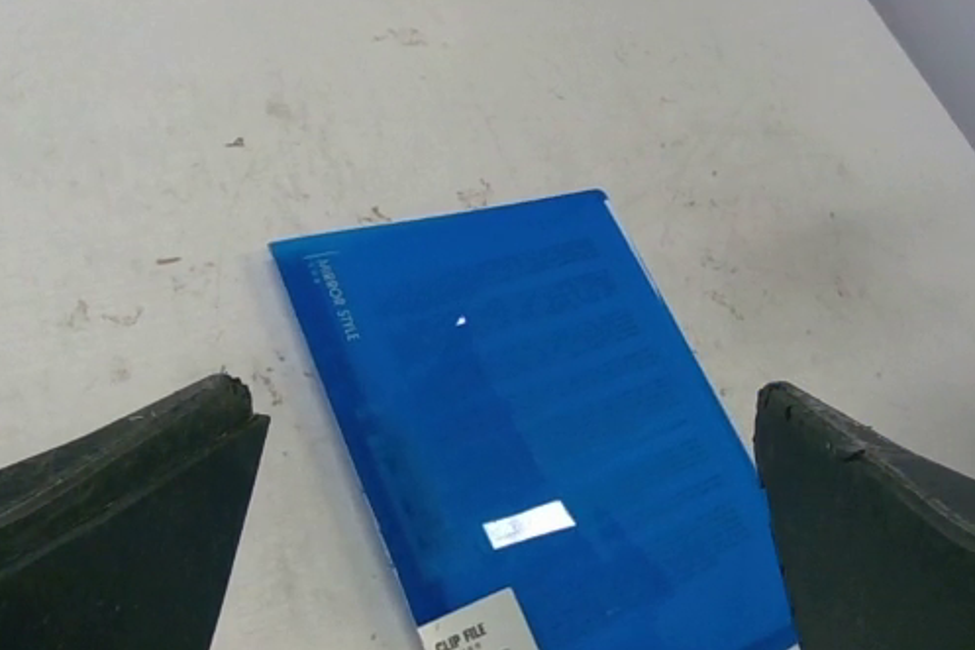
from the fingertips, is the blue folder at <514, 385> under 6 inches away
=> no
